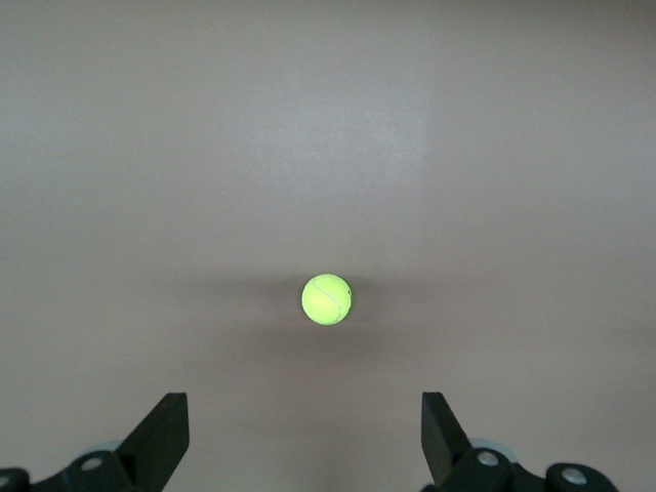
Q: how wide the tennis ball at pixel (328, 300) is?
A: About 6.1cm.
Q: depth from camera for the tennis ball at pixel (328, 300)
A: About 45.9cm.
